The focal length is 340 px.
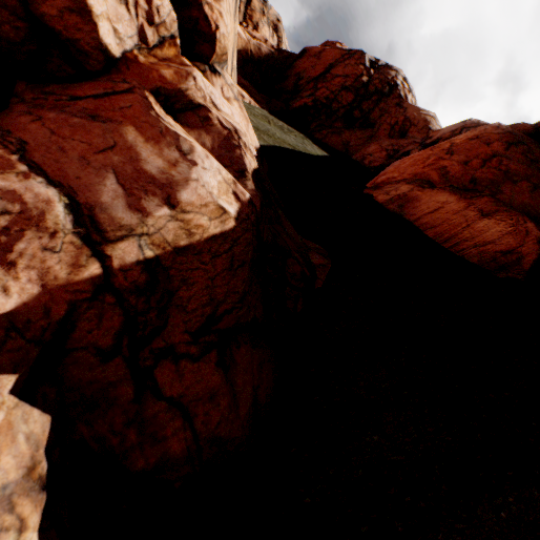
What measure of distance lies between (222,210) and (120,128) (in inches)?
108

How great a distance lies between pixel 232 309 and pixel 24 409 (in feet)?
12.7

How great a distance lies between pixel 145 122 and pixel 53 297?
4303 millimetres

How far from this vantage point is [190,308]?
6429 mm

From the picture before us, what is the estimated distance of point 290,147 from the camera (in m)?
19.6

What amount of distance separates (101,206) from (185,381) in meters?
3.40

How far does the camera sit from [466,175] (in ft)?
48.6

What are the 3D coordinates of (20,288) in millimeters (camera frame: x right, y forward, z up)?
(-3538, 4609, -262)

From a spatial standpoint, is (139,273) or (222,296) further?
(222,296)

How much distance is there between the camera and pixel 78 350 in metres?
5.03

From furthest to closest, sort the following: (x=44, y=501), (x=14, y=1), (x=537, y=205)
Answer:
(x=537, y=205) > (x=14, y=1) > (x=44, y=501)

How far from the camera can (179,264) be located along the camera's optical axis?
6246mm

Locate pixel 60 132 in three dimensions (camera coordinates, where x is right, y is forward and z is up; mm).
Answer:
(-4205, 6458, 2737)

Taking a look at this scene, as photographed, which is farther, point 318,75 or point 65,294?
point 318,75

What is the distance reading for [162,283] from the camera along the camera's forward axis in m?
6.03

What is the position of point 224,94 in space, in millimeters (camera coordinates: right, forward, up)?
(-1888, 13315, 7116)

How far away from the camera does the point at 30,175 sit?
215 inches

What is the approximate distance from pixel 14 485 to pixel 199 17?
13.7m

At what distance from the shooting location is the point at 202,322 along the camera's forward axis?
6634 mm

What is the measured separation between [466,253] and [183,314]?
1227cm

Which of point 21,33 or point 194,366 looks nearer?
point 194,366

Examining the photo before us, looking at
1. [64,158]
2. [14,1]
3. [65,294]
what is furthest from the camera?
[14,1]

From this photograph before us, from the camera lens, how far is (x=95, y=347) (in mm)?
5205
